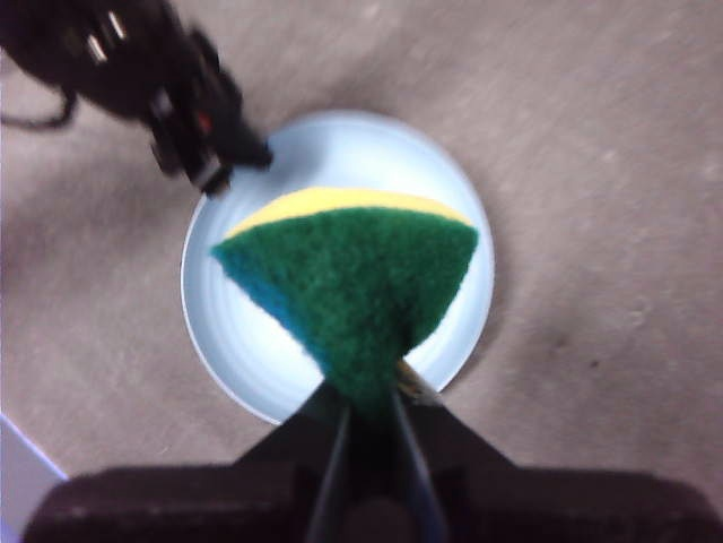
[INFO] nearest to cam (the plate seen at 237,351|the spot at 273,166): The plate seen at 237,351
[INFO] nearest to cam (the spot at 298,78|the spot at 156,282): The spot at 156,282
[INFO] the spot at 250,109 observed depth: 437 millimeters
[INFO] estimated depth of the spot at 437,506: 70 millimeters
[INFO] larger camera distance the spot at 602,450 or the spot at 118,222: The spot at 118,222
